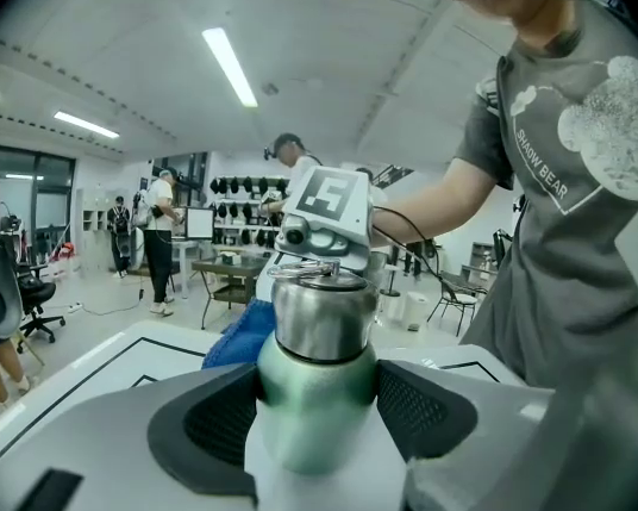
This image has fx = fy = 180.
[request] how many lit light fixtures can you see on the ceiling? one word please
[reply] two
[request] What's the z-distance of the cloth located at column 237, row 337 from the camera?
[reply] Roughly 12.1 cm.
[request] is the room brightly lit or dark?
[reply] it's brightly lit, with long light fixtures on the ceiling.
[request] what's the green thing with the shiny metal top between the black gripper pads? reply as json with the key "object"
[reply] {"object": "bottle"}
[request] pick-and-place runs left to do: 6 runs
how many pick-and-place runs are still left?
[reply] there are 6 runs left to do.
